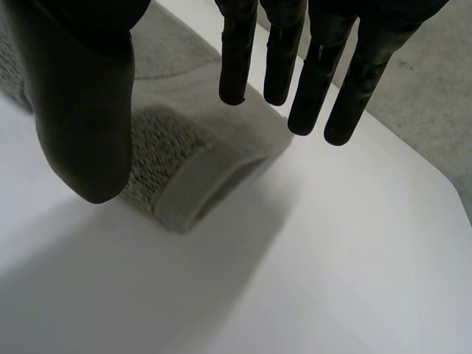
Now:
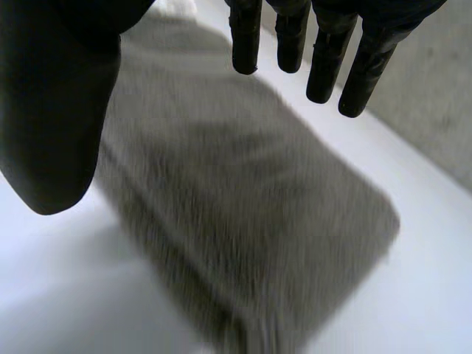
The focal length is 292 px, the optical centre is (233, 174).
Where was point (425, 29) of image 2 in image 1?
out of view
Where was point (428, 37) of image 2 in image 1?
out of view
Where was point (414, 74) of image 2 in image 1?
out of view
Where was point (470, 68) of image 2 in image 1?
out of view
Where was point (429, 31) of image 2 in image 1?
out of view
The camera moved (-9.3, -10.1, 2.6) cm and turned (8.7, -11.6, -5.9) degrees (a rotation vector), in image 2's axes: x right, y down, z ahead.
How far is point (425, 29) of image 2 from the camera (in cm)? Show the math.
In image 1: out of view, so can't triangulate
Depth ≈ 55.1 cm
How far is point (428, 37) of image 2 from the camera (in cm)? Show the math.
In image 1: out of view, so can't triangulate
Depth ≈ 55.0 cm
